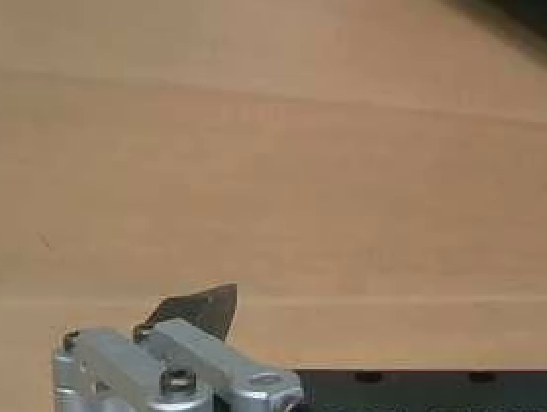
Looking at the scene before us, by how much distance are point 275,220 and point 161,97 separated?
9.6 centimetres

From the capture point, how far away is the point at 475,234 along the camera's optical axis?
39.9 centimetres

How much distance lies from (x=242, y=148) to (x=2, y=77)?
0.122m

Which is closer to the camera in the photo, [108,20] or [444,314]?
[444,314]

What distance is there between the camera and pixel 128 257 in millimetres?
337

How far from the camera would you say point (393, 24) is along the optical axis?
20.54 inches

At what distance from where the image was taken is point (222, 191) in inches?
14.81

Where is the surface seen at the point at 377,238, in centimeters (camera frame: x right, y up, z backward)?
(5.2, -1.6, -37.9)

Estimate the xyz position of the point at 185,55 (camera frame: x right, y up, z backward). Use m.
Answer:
(-0.049, 0.086, -0.439)

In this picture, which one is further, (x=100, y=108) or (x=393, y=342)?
(x=100, y=108)

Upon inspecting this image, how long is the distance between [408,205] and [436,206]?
16 millimetres

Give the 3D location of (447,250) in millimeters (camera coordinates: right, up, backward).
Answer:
(89, -22, -386)

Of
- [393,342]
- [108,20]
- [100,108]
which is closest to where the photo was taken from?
[393,342]

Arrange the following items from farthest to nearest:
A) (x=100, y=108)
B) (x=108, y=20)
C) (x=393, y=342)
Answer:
1. (x=108, y=20)
2. (x=100, y=108)
3. (x=393, y=342)

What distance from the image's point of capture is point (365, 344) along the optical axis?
336mm

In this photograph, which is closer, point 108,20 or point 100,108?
point 100,108

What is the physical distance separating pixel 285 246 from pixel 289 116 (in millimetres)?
93

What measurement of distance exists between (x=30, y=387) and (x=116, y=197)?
0.317ft

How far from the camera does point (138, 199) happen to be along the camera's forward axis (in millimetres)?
359

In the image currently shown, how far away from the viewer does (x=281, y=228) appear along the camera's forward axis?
36.9 centimetres

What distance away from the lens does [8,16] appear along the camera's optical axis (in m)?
0.422

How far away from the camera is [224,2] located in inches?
19.13

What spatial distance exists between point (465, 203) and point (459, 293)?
2.57 inches
